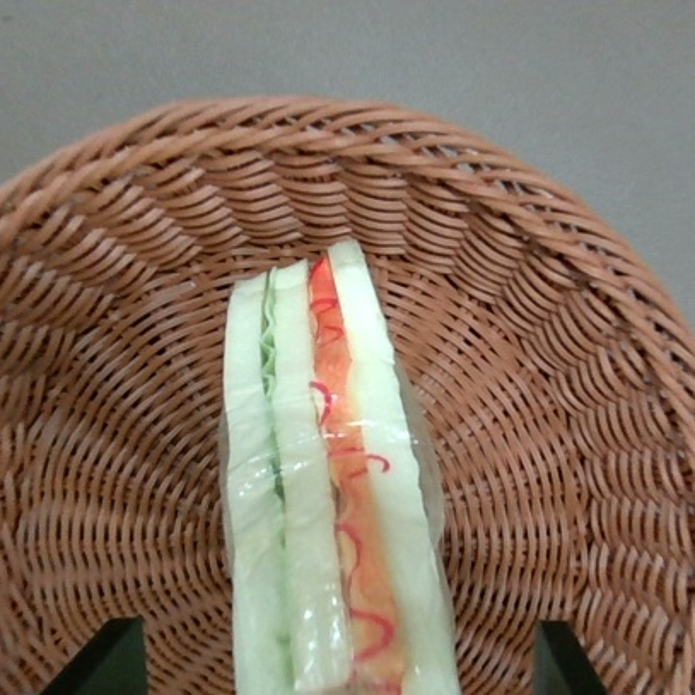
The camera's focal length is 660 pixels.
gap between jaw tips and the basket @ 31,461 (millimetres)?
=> About 154 mm
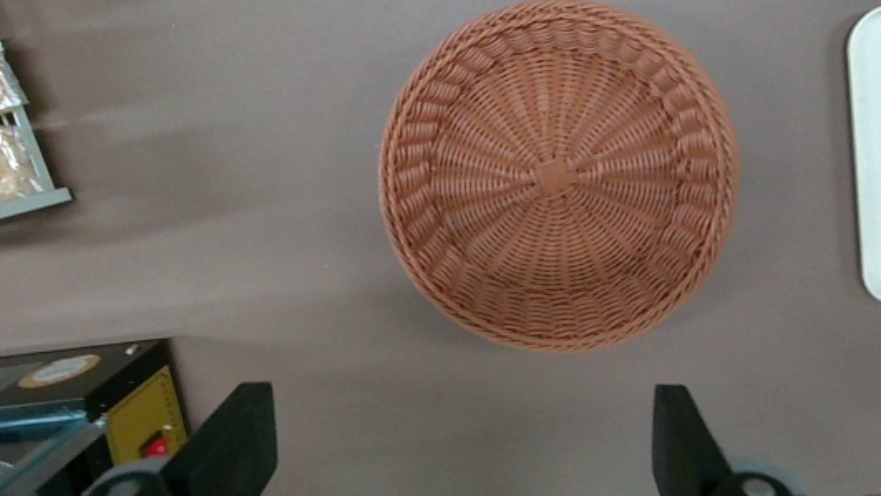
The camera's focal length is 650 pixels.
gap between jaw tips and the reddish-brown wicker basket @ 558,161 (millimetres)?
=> About 409 mm
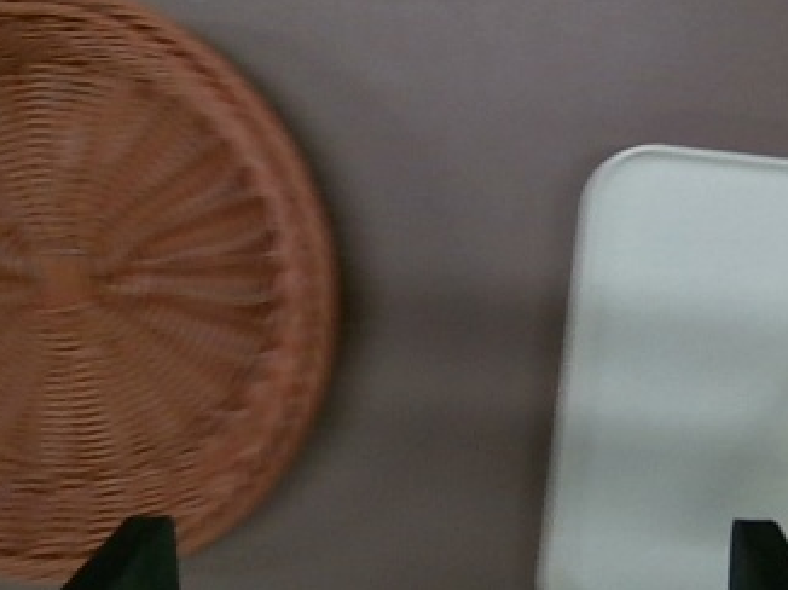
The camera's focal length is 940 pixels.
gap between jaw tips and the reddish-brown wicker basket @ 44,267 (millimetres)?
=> About 403 mm
